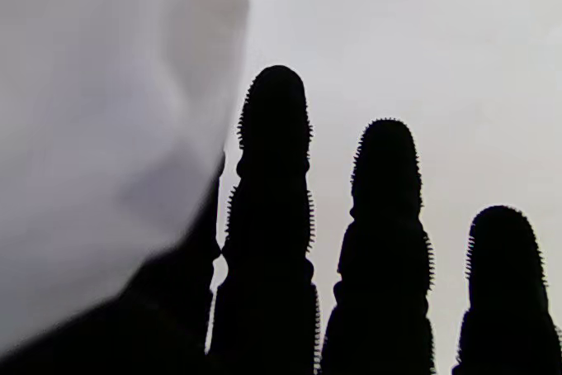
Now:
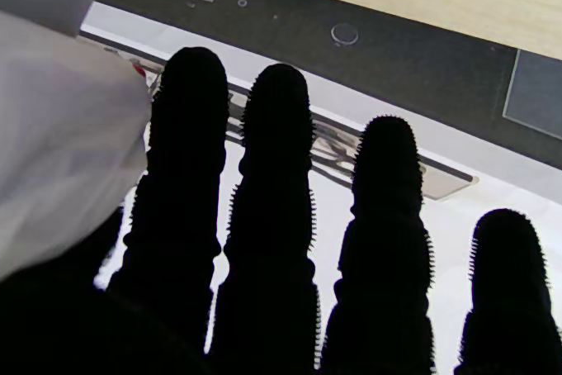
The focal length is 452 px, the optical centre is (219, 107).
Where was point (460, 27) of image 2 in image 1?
out of view
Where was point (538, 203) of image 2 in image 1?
out of view
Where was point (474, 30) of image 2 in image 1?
out of view
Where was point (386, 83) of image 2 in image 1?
out of view
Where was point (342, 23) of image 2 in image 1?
out of view
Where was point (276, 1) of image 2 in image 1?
out of view
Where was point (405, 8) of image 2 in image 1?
out of view
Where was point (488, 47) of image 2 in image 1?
out of view
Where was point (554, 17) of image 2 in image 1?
out of view
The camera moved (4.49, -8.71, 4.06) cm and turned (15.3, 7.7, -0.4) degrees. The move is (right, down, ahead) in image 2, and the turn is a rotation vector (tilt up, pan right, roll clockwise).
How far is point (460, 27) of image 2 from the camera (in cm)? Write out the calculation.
In image 1: out of view, so can't triangulate
Depth ~ 35.7 cm
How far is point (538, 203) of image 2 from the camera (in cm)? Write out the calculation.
In image 1: out of view, so can't triangulate
Depth ~ 35.8 cm
